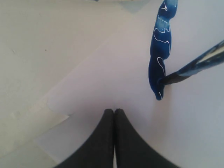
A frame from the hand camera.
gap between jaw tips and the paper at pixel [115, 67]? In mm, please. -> About 50 mm.
